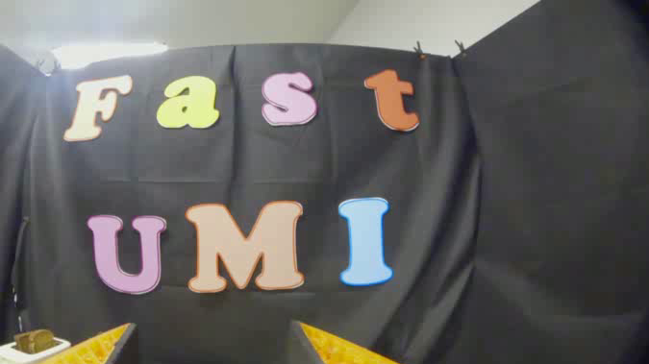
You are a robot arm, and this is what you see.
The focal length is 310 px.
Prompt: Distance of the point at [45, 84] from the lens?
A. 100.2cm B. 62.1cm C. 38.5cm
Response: A

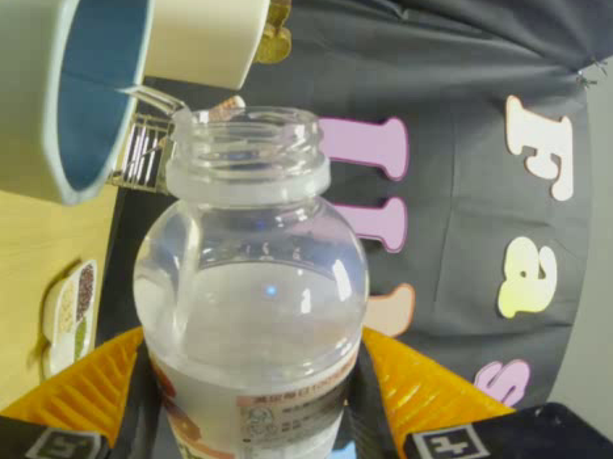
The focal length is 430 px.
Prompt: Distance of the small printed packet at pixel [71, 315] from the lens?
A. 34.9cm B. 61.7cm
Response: A

